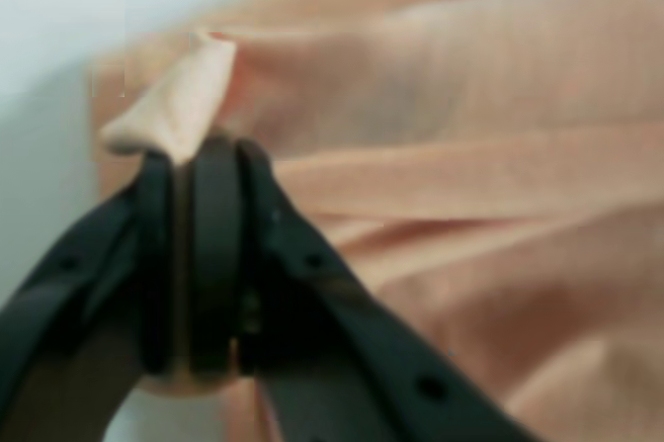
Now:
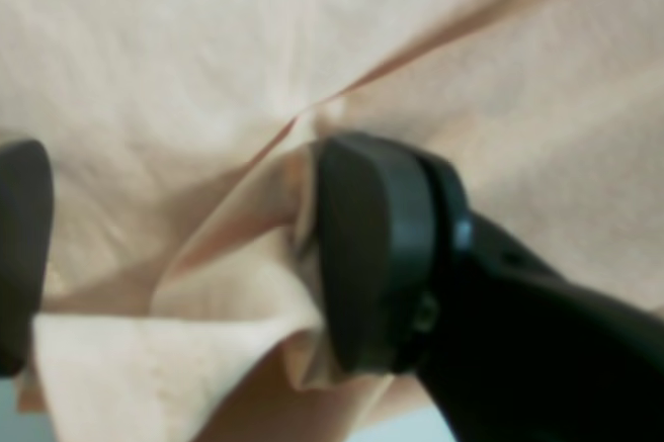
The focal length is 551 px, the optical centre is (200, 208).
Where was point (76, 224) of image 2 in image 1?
hidden
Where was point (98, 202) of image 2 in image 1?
hidden
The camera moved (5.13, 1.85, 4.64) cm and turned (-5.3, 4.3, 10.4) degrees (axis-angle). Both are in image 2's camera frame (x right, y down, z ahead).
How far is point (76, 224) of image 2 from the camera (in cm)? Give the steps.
In image 1: hidden, so can't triangulate
Estimated depth ≈ 11.3 cm
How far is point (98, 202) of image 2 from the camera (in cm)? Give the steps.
In image 1: hidden, so can't triangulate
Estimated depth ≈ 11.2 cm
